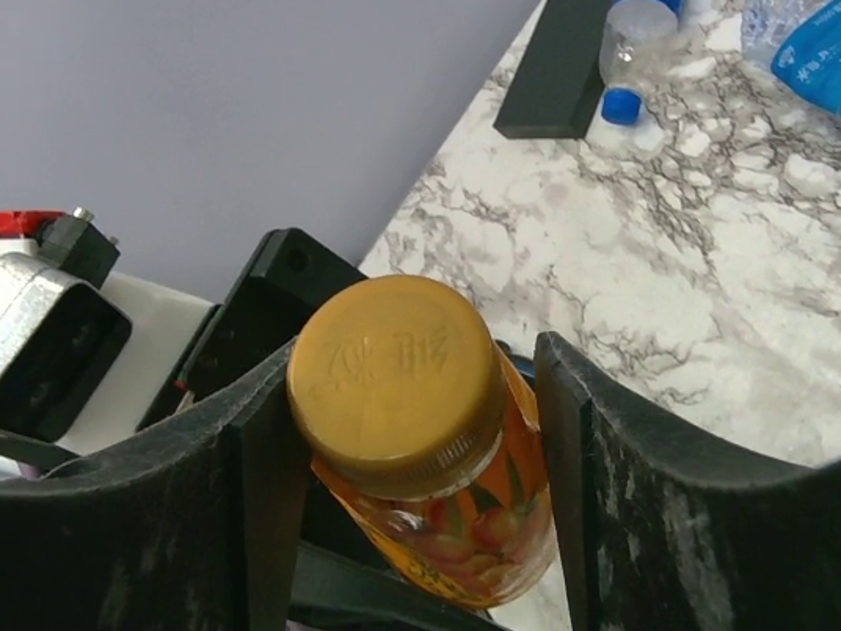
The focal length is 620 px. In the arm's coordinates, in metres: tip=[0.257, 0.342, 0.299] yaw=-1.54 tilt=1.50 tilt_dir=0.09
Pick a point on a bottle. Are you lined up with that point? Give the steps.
Bottle: pixel (418, 418)
Where the gripper would land if lowered straight down: (799, 530)
Error right in the image ≈ 0.021 m (as if seen from straight overhead; perspective puts the point's pixel left of the landing spot)
Error up in the image ≈ -0.031 m (as if seen from straight overhead; perspective puts the point's pixel above the landing spot)
Image right, in the arm's axes = (cos(yaw), sin(yaw)) = (cos(-1.54), sin(-1.54)) = (0.031, -1.000)
Image up, in the arm's axes = (-sin(yaw), cos(yaw)) = (1.000, 0.031)
Move = error right × image right + error up × image up = 0.021 × (0.031, -1.000) + (-0.031) × (1.000, 0.031) = (-0.030, -0.022) m
Target = tip + move = (0.257, 0.342) + (-0.030, -0.022) = (0.227, 0.320) m
Distance to move = √((-0.030)² + (-0.022)²) = 0.037 m
Lined up (within 0.02 m)? 0.037 ≥ 0.02, so no
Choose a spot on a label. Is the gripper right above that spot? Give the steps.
Label: pixel (829, 54)
Where the gripper would land if lowered straight down: (799, 530)
Error right in the image ≈ 0.112 m
Error up in the image ≈ 0.242 m
Image right, in the arm's axes = (cos(yaw), sin(yaw)) = (cos(-1.54), sin(-1.54)) = (0.031, -1.000)
Image up, in the arm's axes = (-sin(yaw), cos(yaw)) = (1.000, 0.031)
Move = error right × image right + error up × image up = 0.112 × (0.031, -1.000) + 0.242 × (1.000, 0.031) = (0.245, -0.104) m
Target = tip + move = (0.257, 0.342) + (0.245, -0.104) = (0.502, 0.238) m
Distance to move = √(0.245² + (-0.104)²) = 0.266 m
Lined up (within 0.02 m)? 0.266 ≥ 0.02, so no
